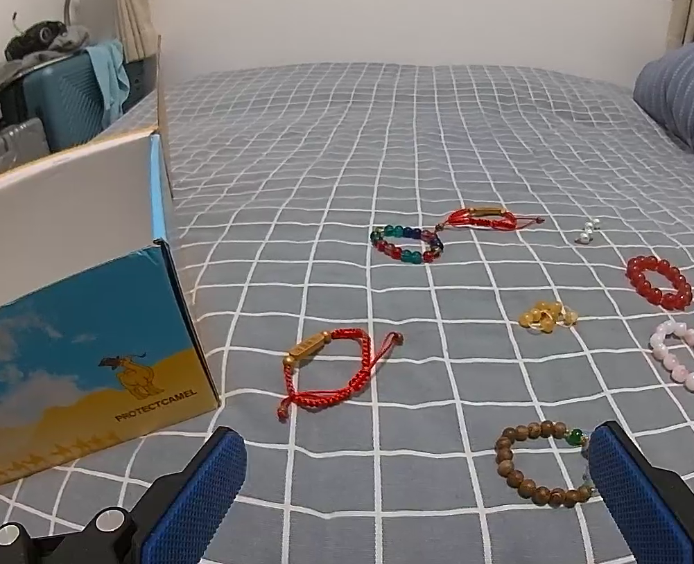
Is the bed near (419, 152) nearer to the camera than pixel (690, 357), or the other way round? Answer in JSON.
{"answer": "pixel (690, 357)"}

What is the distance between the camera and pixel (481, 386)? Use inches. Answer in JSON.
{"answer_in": 9.5}

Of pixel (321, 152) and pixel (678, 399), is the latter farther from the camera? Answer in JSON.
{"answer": false}

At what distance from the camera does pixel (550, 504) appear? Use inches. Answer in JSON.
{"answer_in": 6.5}

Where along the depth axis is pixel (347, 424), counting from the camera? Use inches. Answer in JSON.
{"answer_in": 8.9}

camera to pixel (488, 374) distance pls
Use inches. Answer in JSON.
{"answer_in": 9.8}

